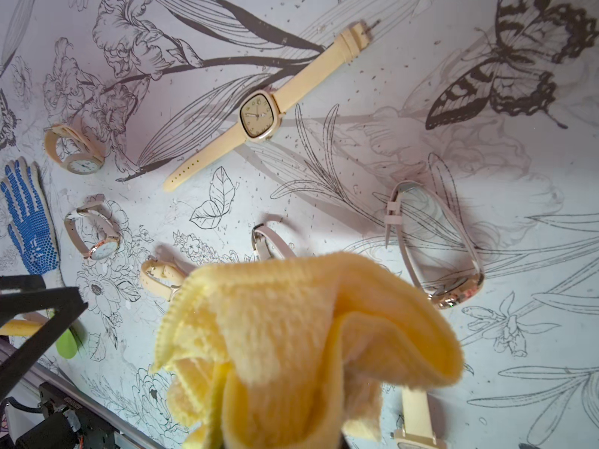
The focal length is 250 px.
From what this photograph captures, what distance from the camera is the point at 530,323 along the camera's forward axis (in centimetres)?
16.6

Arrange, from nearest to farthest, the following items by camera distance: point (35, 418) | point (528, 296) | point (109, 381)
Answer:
point (528, 296)
point (109, 381)
point (35, 418)

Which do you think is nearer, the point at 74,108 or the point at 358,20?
the point at 358,20

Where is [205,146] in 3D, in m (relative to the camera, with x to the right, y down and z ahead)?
(-0.088, -0.067, 0.228)

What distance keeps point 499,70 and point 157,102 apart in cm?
27.5

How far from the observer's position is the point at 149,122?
0.821ft

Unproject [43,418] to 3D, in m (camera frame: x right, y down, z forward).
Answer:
(-0.464, 0.327, 0.429)

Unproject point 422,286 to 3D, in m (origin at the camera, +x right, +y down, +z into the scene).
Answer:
(0.085, 0.040, 0.184)

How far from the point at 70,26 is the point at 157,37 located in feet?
0.468

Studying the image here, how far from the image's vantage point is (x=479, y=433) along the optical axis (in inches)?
7.38

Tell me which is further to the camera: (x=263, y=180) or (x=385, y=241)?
(x=263, y=180)

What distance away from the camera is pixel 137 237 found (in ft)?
0.938

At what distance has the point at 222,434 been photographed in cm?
5.7

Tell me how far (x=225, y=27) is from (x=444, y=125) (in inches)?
7.27

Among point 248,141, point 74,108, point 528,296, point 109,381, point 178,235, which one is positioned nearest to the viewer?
point 528,296

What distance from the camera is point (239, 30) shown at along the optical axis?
0.200 metres

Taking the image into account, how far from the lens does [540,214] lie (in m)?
0.156

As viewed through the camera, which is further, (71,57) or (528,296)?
(71,57)

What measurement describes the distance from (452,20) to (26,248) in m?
0.594

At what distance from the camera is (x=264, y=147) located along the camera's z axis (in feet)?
0.685

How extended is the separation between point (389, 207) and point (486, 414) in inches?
5.89

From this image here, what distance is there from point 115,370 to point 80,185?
0.248 meters

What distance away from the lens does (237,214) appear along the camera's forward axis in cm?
23.0
